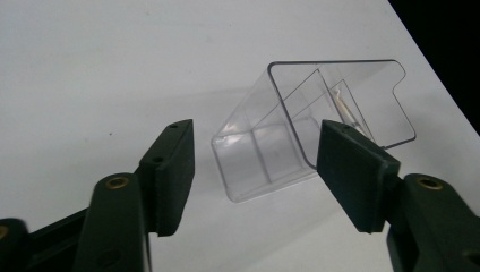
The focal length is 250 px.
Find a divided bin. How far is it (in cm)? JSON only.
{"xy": [303, 93], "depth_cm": 18.1}
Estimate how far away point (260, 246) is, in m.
0.196
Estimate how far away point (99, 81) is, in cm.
19.6
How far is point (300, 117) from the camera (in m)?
0.264
